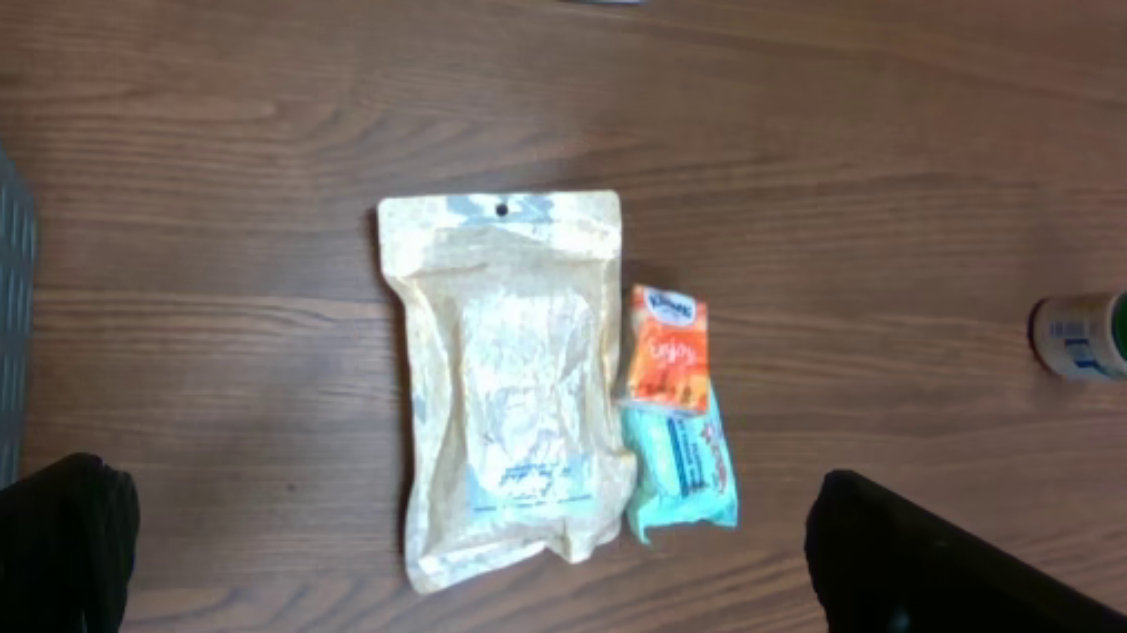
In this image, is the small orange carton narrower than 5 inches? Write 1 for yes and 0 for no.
1
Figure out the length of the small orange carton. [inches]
2.8 inches
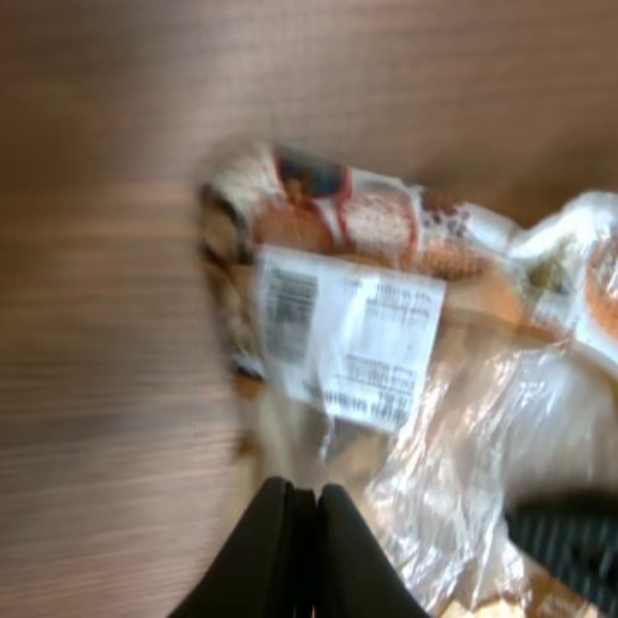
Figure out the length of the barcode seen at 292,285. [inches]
1.1 inches
